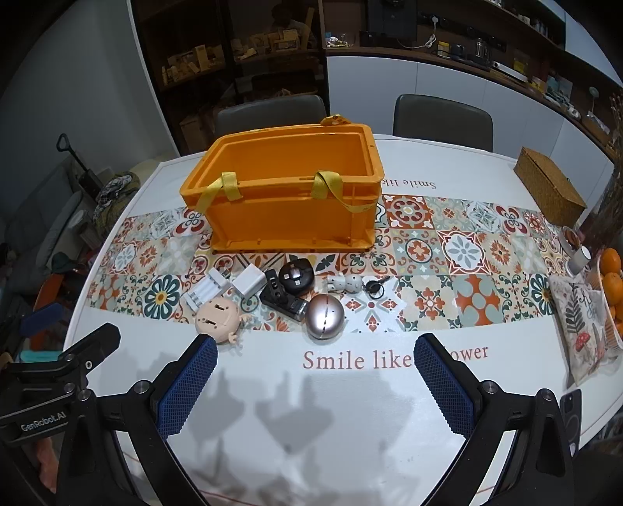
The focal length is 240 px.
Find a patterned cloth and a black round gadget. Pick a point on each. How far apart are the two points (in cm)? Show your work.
Patterned cloth: at (463, 262), depth ≈ 36.5 cm
Black round gadget: at (297, 273), depth ≈ 35.0 cm
Difference in the image plane ≈ 28.8 cm
Depth difference = 36.5 − 35.0 = 1.5 cm
Straight-line distance = √(difference in the image plane² + depth difference²) = √(28.8² + 1.5²) = 28.8 cm
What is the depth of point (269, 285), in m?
0.32
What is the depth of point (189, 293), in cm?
36.5
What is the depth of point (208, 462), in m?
0.23
